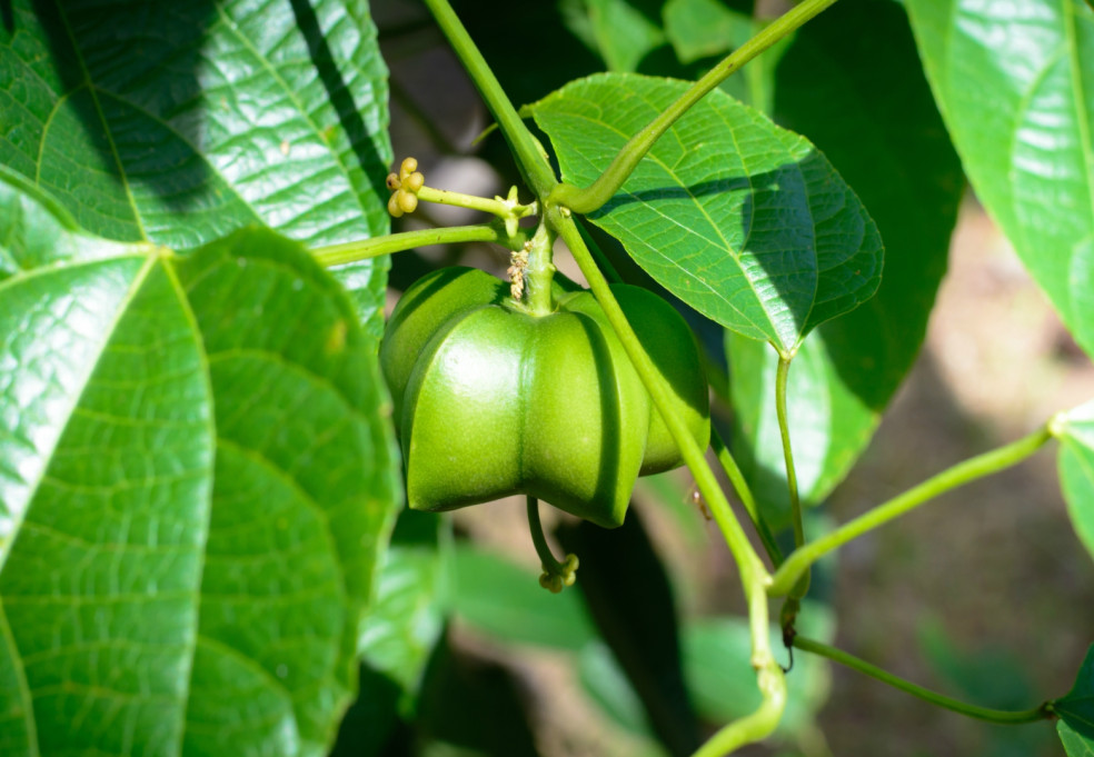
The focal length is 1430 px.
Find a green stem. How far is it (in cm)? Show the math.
Position in the image: (905, 505)
Edges: (767, 589), (1047, 429)
Apparent size = √((1047 − 767)² + (589 − 429)²) = 322 px
Real size ≈ 4.1 cm
Depth = focal length × real size / apparent size = 1430 × 4.1 / 322 = 18.2 cm
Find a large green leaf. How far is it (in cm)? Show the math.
Position in the image: (723, 207)
Edges: (556, 93), (863, 300)
Apparent size = √((863 − 556)² + (300 − 93)²) = 370 px
Real size ≈ 5.7 cm
Depth = focal length × real size / apparent size = 1430 × 5.7 / 370 = 22.0 cm
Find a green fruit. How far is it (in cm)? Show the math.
Position in the image: (534, 395)
Edges: (385, 377), (707, 415)
Apparent size = √((707 − 385)² + (415 − 377)²) = 324 px
Real size ≈ 4.5 cm
Depth = focal length × real size / apparent size = 1430 × 4.5 / 324 = 19.9 cm
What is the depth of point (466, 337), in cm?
19.8
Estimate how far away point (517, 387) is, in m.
0.198
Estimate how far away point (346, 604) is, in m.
0.170
